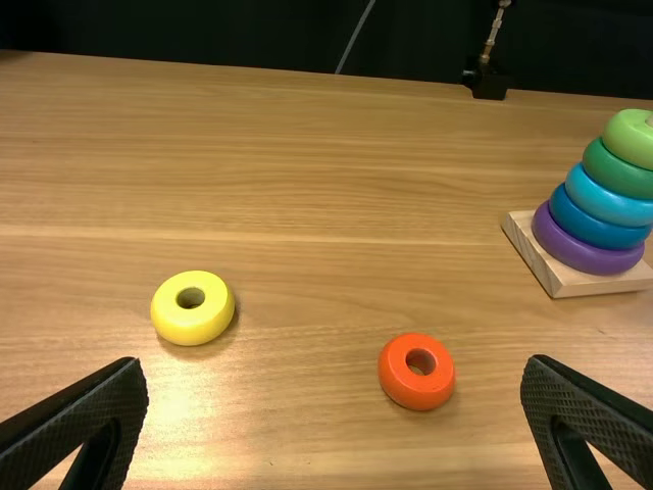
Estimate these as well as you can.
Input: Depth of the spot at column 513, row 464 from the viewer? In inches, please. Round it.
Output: Around 8 in.
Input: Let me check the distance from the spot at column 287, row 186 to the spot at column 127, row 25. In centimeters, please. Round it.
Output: Around 37 cm.
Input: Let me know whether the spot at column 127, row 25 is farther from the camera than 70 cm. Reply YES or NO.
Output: NO.
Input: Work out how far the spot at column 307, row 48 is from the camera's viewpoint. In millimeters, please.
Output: Around 571 mm.
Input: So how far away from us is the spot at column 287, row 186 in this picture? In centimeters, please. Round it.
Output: Around 36 cm.
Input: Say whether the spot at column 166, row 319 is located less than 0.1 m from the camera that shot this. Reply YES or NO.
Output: NO.
